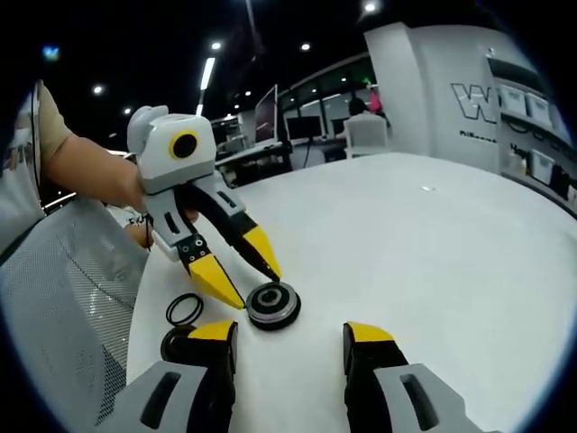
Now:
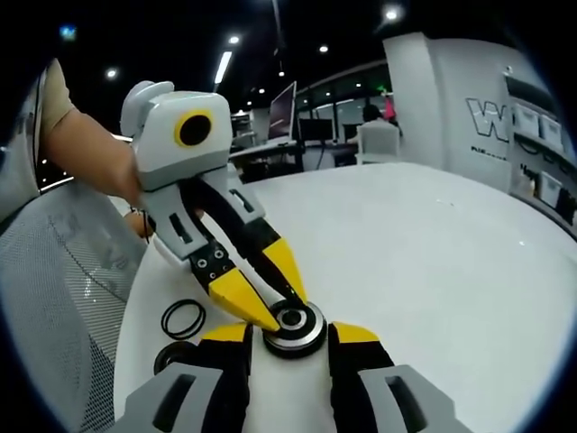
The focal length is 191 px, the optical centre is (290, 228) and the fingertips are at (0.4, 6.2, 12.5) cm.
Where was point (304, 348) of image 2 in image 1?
[281, 319]
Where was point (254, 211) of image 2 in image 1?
[236, 206]
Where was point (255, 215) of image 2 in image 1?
[237, 209]
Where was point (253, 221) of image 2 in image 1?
[236, 214]
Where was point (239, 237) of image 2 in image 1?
[225, 228]
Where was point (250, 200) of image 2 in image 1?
[233, 198]
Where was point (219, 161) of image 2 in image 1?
[206, 169]
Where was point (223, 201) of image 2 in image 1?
[211, 201]
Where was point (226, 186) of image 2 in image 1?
[214, 189]
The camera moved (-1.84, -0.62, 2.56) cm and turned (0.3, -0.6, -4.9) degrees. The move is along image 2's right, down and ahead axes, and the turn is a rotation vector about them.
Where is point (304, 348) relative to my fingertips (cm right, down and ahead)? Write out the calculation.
In image 1: (281, 319)
Lens distortion: too large to triangulate
Depth by eye ~ 9.9 cm
Right of the camera ~ 0.8 cm
Down from the camera ~ 7.2 cm
Offset = (right, down, depth) - fingertips = (0.8, 7.2, 9.9) - (0.4, 6.2, 12.5) = (0.4, 1.0, -2.6) cm
If I closed now, would that point be between the fingertips? maybe
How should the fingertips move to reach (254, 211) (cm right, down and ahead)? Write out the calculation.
In image 1: (236, 206)
Lens distortion: too large to triangulate
Depth by eye ~ 13.6 cm
Right of the camera = (x - centre x) * depth / focal length = (254 - 290) * 13.6 / 191 = -2.6 cm
Down from the camera = (y - centre y) * depth / focal length = (211 - 228) * 13.6 / 191 = -1.2 cm
Offset = (right, down, depth) - fingertips = (-2.6, -1.2, 13.6) - (0.4, 6.2, 12.5) = (-3.0, -7.4, 1.1) cm
If I closed now, would that point be between the fingertips? no
